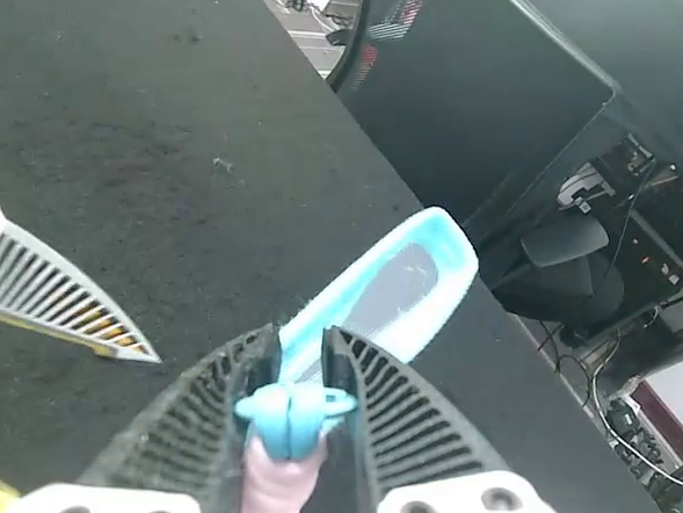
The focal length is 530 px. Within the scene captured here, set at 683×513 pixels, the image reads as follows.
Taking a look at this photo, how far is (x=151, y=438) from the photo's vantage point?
84 mm

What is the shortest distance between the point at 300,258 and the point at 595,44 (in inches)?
18.42

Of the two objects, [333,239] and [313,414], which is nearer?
[313,414]

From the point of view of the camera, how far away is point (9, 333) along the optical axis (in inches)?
11.86

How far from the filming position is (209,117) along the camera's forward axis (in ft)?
1.555

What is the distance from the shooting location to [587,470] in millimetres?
451

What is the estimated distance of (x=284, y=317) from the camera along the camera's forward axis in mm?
395

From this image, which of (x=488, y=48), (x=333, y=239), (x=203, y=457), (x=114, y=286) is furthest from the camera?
(x=488, y=48)

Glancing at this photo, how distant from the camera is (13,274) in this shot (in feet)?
0.453

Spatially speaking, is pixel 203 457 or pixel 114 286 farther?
pixel 114 286

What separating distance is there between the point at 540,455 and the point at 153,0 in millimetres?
558

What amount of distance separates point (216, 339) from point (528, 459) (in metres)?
0.268

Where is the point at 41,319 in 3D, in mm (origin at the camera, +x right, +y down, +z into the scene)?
(-82, 17, 144)

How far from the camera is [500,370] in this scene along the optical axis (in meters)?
0.470

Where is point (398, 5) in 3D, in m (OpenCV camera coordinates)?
(0.074, -0.328, 0.685)

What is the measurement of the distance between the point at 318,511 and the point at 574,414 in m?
0.274

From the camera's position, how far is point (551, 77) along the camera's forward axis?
59.3 cm

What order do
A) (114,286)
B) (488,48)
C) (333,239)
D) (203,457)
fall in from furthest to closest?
(488,48)
(333,239)
(114,286)
(203,457)

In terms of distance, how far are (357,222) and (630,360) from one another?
135.5 cm

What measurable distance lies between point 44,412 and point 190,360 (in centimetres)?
8.6

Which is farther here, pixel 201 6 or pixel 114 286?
pixel 201 6

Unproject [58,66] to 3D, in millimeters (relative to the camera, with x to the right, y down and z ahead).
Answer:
(-231, -155, 426)

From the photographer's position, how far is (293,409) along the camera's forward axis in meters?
0.099
